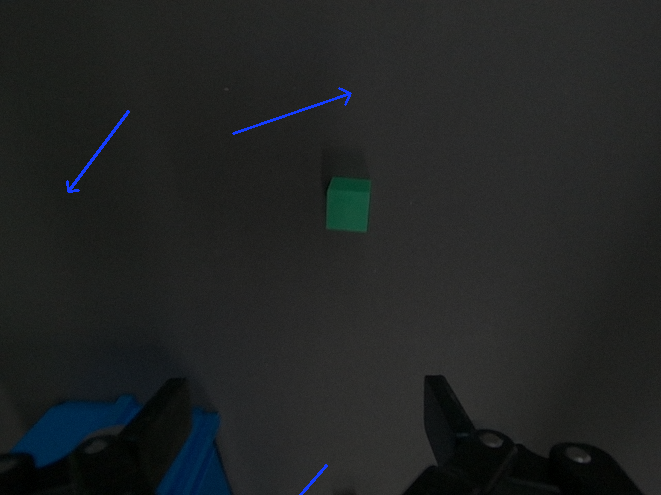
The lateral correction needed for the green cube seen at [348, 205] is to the right.
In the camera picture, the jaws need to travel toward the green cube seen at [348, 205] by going up.
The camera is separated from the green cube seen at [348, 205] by 340 mm.
